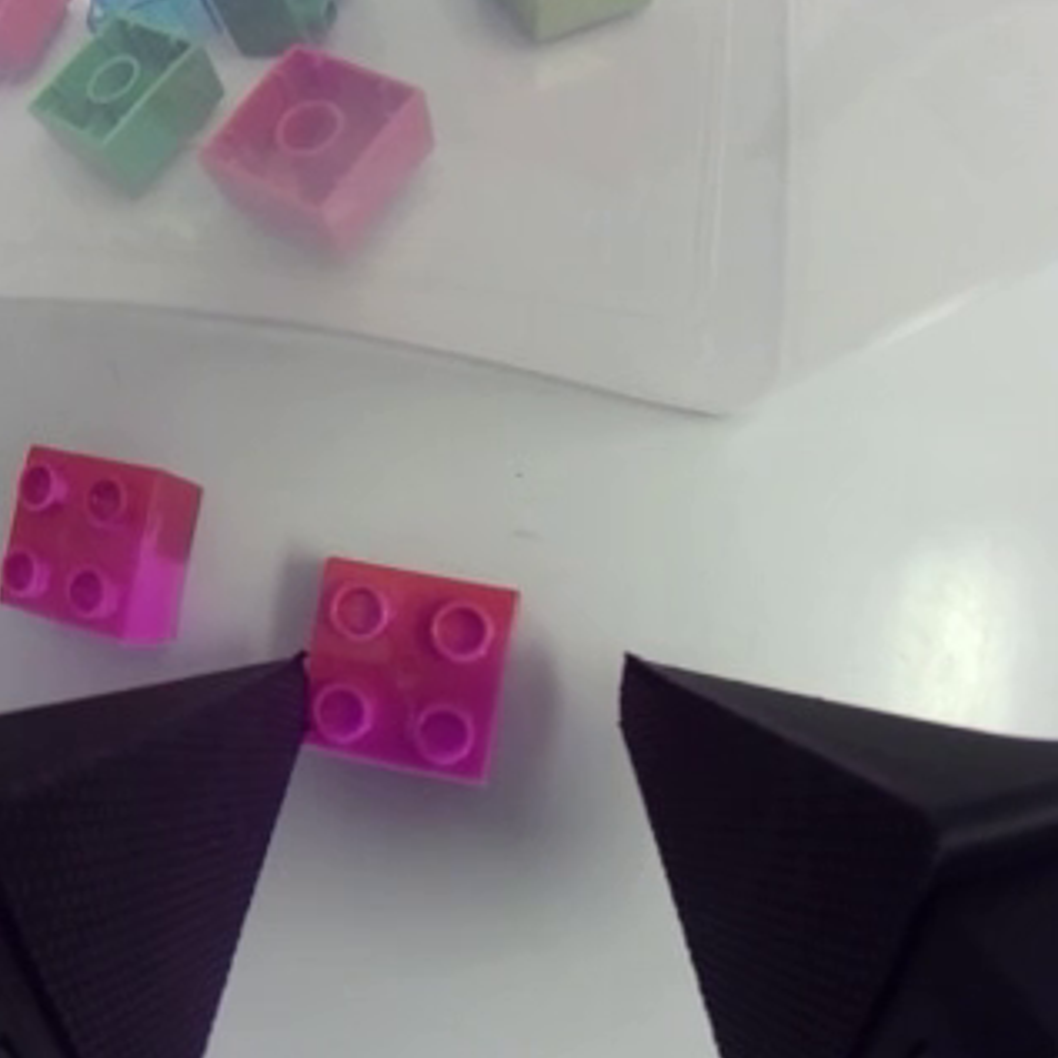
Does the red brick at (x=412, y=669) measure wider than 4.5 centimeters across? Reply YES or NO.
NO.
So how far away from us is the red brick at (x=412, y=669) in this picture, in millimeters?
115 millimeters.
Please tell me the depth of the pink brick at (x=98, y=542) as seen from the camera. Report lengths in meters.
0.123 meters.
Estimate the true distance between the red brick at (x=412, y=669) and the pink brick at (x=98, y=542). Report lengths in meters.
0.060 meters.
